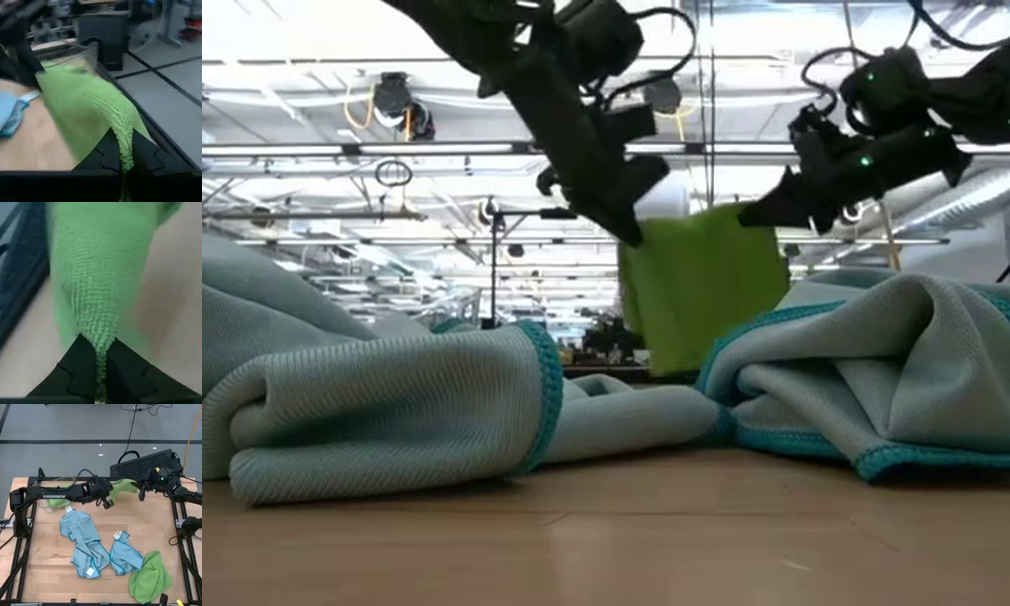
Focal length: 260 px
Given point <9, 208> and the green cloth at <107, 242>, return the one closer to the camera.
The green cloth at <107, 242>.
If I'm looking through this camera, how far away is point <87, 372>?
Approximately 2.8 inches.
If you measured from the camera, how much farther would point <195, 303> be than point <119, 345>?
Approximately 7.0 inches.
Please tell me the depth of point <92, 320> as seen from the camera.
Approximately 4.0 inches.
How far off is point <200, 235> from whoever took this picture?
Approximately 12.0 inches.
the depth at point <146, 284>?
Approximately 11.5 inches.
